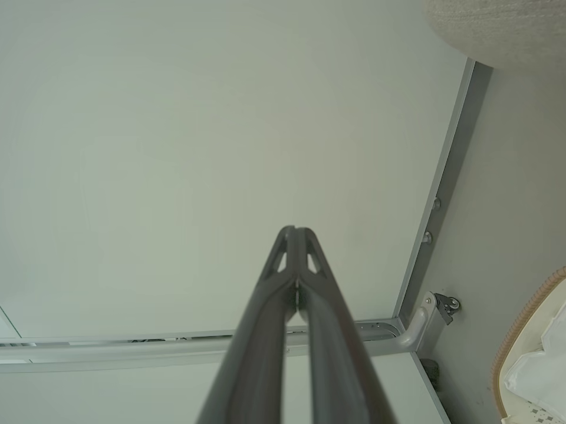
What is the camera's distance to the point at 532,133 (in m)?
0.509

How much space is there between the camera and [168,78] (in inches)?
21.45

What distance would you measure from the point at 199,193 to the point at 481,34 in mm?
570

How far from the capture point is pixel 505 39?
21.2cm

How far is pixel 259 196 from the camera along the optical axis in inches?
26.82

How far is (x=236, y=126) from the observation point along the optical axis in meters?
0.599

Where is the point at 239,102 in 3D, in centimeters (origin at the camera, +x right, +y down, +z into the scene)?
(-8.6, -21.9, 57.6)

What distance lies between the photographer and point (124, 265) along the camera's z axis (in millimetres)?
744

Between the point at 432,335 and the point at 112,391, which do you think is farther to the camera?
the point at 432,335

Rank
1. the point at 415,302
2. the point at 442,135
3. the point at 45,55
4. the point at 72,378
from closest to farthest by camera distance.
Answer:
the point at 45,55 → the point at 442,135 → the point at 72,378 → the point at 415,302

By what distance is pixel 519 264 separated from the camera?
0.541 m

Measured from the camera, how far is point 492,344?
612 millimetres

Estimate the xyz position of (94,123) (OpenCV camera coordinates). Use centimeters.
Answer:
(-37.3, -17.4, 56.8)

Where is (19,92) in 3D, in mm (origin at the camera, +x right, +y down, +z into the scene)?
(-493, -225, 525)

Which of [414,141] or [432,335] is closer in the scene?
[414,141]

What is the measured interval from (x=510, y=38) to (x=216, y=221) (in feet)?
2.027

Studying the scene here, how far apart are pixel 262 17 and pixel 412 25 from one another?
0.914ft

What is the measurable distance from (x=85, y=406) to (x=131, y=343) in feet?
0.609

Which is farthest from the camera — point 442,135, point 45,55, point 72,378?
point 72,378

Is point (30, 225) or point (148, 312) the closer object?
point (30, 225)

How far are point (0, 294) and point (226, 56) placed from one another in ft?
2.811

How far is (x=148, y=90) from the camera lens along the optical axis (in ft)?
1.810

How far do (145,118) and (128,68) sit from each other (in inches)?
3.64
